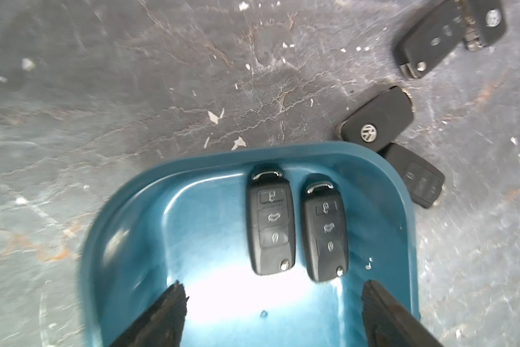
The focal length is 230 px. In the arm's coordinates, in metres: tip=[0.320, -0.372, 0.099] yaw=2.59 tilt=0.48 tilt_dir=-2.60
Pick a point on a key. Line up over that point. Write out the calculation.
Key: pixel (271, 219)
Going straight down, the gripper lands at: (252, 243)
Gap right in the image ~ 0.013 m
Gap up in the image ~ 0.015 m
Image right, in the arm's axes = (cos(yaw), sin(yaw)) = (cos(2.59), sin(2.59)) = (-0.852, 0.524)
Image up, in the arm's axes = (-sin(yaw), cos(yaw)) = (-0.524, -0.852)
Move = gap right * image right + gap up * image up = 0.013 * (-0.852, 0.524) + 0.015 * (-0.524, -0.852) = (-0.019, -0.006) m
New position = tip + move = (0.320, -0.372) + (-0.019, -0.006) = (0.301, -0.378) m
Distance to move = sqrt((-0.019)**2 + (-0.006)**2) = 0.01992 m
Lined up before moving (within 0.02 m)? 0.01992 < 0.02, so yes
